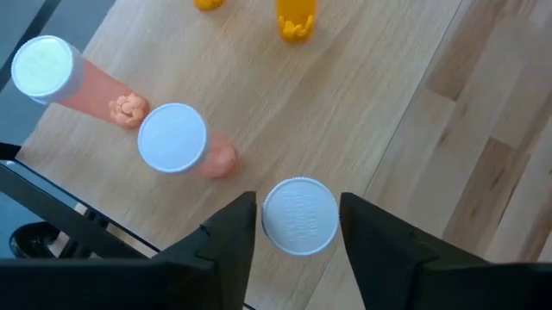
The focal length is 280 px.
The remaining forward travel before the fingers are even with the white ribbed cap at (48, 60) is 2 centimetres.
The pink bottle at (54, 76) is located 11 centimetres from the end effector's fingertips.
The arm's lateral step to align the jaws with the white ribbed cap at (48, 60) is 10 centimetres left.
